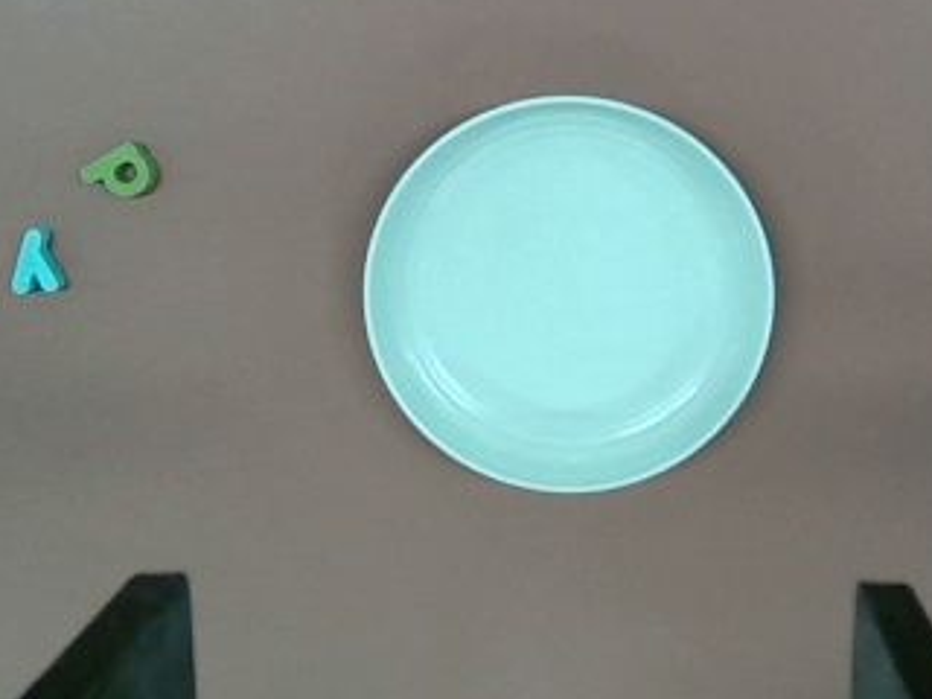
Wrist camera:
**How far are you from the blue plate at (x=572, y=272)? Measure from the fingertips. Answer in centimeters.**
40.3 cm

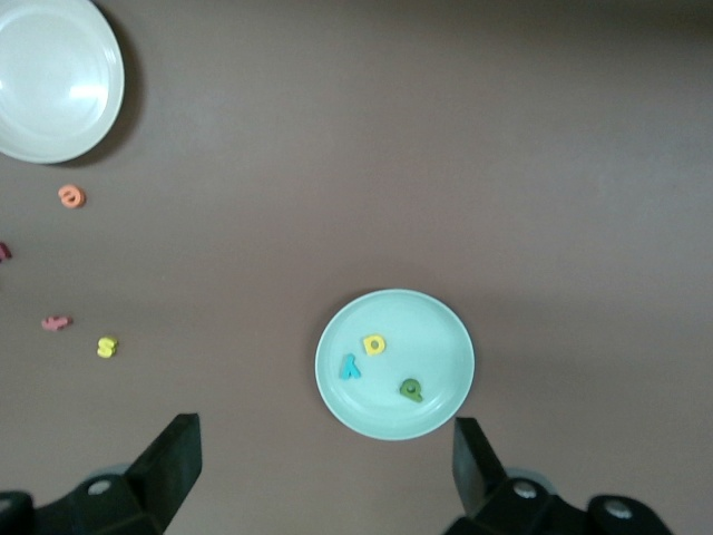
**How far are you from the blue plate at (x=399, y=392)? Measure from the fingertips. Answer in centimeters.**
42.1 cm

